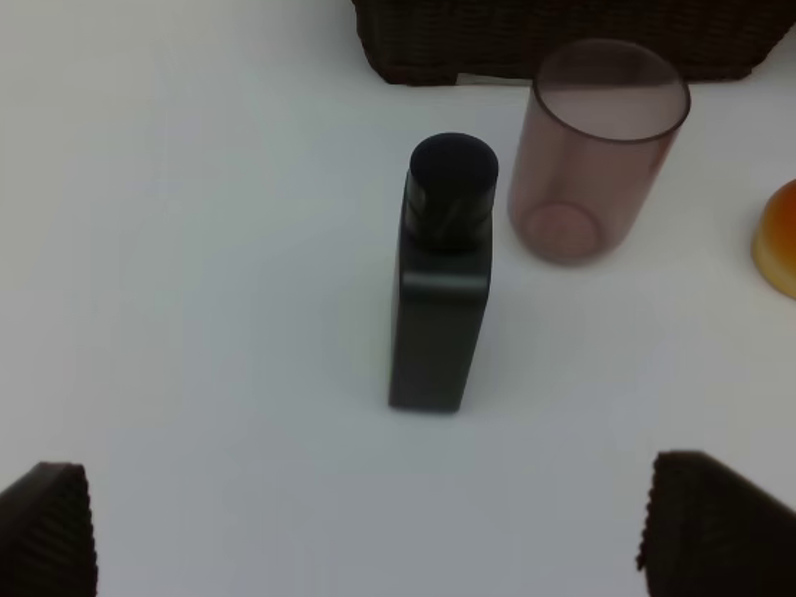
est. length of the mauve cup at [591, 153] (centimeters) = 10.7
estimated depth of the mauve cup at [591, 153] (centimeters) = 36.6
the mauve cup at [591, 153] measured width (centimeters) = 6.2
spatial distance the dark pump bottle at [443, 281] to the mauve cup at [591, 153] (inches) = 4.0
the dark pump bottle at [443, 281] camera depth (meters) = 0.313
